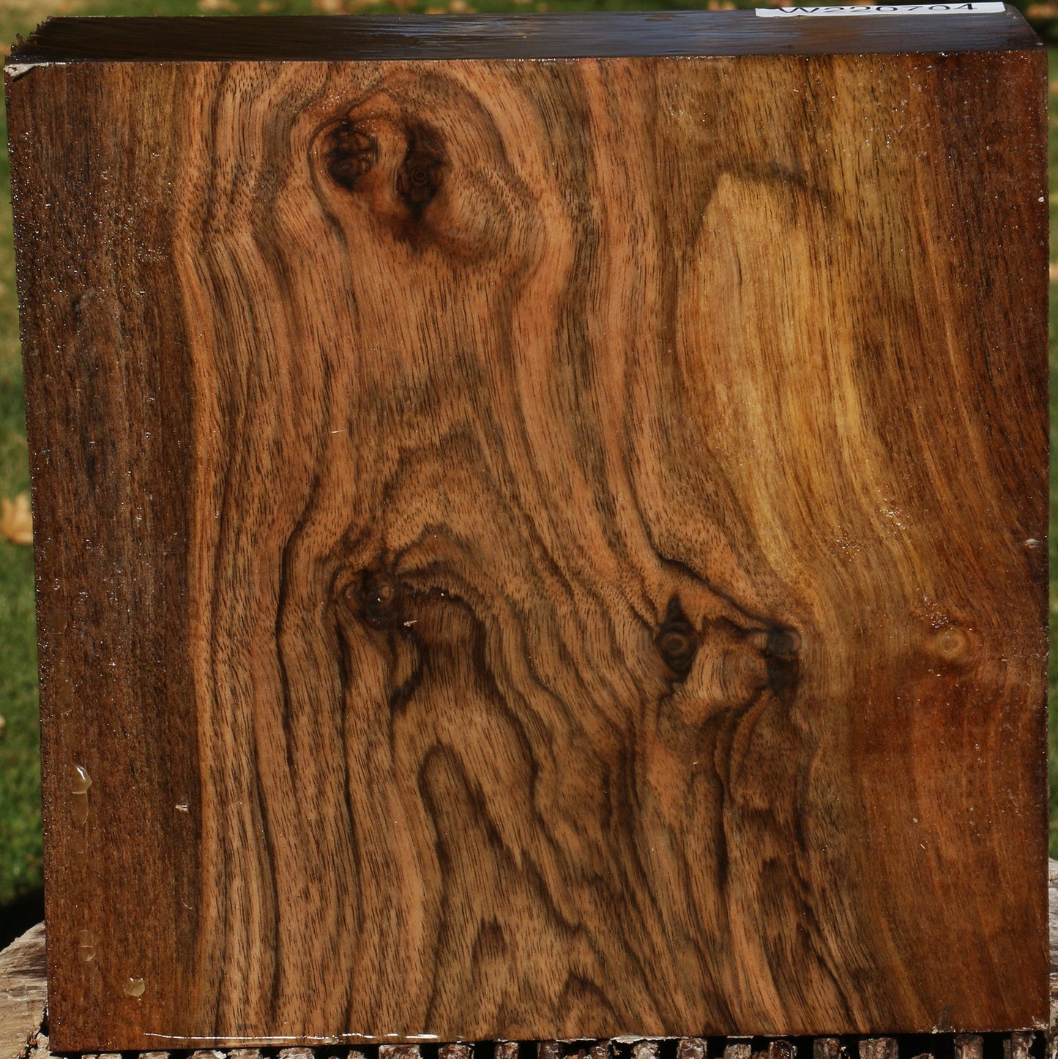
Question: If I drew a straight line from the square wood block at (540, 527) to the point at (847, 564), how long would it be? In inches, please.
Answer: 1.8

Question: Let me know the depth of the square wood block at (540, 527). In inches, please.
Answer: 11.5

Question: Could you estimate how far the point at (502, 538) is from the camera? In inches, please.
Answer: 11.6

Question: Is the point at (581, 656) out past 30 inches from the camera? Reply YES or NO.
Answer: NO.

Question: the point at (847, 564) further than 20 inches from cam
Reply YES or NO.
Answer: NO.

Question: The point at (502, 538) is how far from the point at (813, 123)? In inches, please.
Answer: 3.0

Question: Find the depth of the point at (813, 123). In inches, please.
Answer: 11.0

